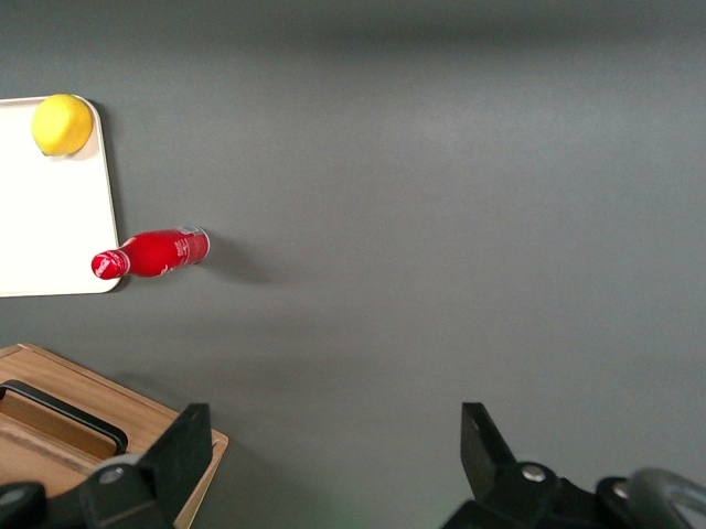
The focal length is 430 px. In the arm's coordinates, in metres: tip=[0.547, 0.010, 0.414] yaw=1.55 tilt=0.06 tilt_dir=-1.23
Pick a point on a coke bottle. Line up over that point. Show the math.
Coke bottle: pixel (150, 254)
Where the gripper would land: (369, 258)
Error right in the image ≈ -0.228 m
Error up in the image ≈ 0.024 m
Image right, in the arm's axes = (cos(yaw), sin(yaw)) = (cos(1.55), sin(1.55)) = (0.021, 1.000)
Image up, in the arm's axes = (-sin(yaw), cos(yaw)) = (-1.000, 0.021)
Move = error right × image right + error up × image up = -0.228 × (0.021, 1.000) + 0.024 × (-1.000, 0.021) = (-0.029, -0.227) m
Goal = tip + move = (0.547, 0.010) + (-0.029, -0.227) = (0.518, -0.217) m
Distance to move = √((-0.029)² + (-0.227)²) = 0.229 m
Lined up before moving (within 0.02 m)? 0.229 ≥ 0.02, so no
